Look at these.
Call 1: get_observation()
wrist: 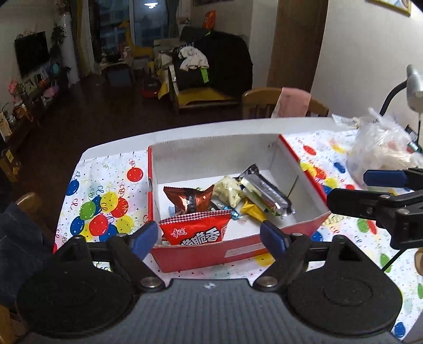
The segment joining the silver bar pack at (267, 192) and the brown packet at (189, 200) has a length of 14.4 cm.
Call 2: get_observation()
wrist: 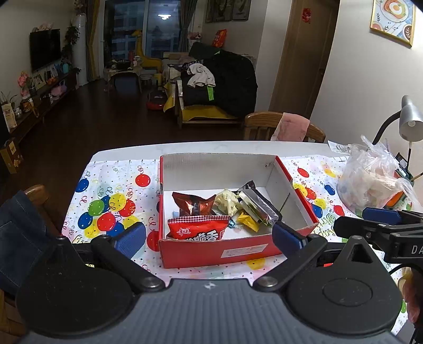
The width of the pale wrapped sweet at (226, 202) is 5.6 cm.
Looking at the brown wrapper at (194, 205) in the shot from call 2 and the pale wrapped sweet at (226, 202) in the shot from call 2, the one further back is the pale wrapped sweet.
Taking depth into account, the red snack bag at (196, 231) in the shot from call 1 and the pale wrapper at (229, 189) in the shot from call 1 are 12.4 cm apart.
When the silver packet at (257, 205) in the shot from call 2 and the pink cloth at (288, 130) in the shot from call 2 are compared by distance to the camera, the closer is the silver packet.
